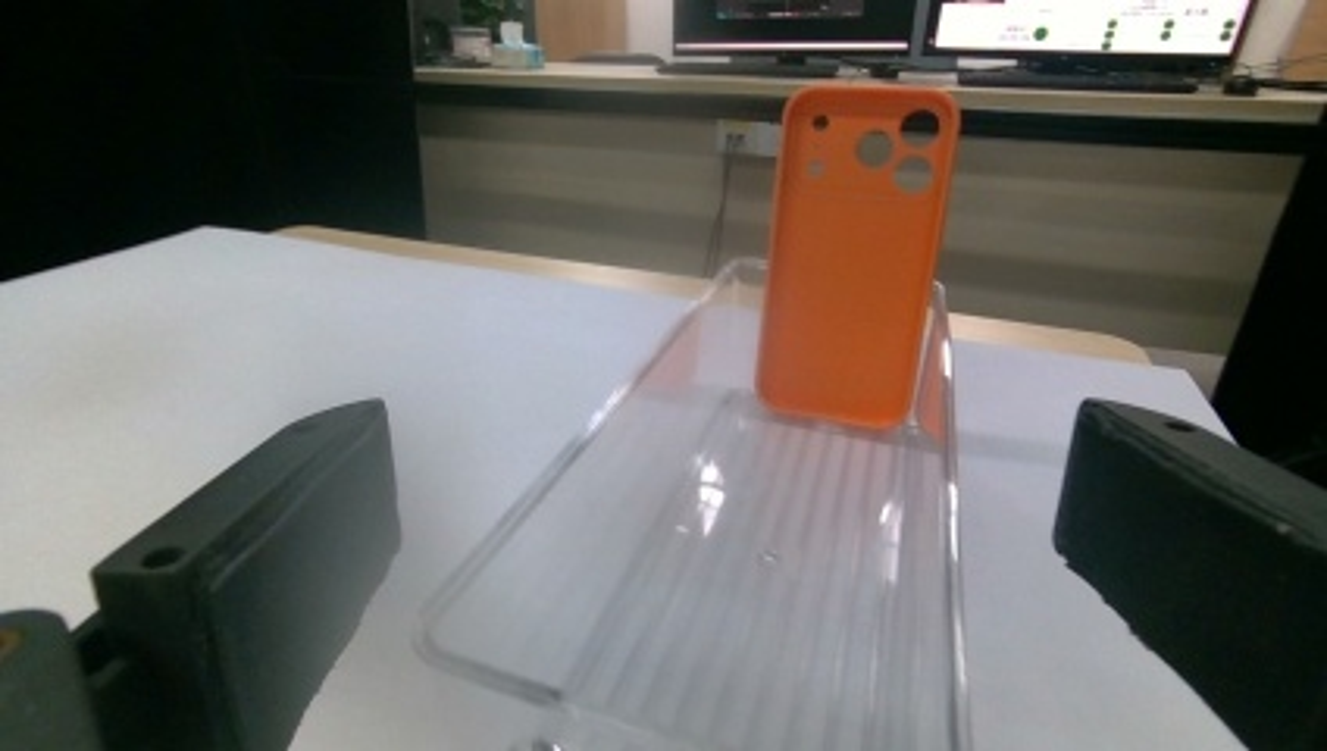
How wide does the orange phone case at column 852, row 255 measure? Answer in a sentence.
Side to side, the width of the orange phone case at column 852, row 255 is about 7.4 cm.
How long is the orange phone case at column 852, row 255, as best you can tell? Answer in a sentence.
From one end to the other, the orange phone case at column 852, row 255 is roughly 15.4 cm.
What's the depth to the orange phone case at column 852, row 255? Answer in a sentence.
From where the picture was taken, the orange phone case at column 852, row 255 is about 31.4 cm away.
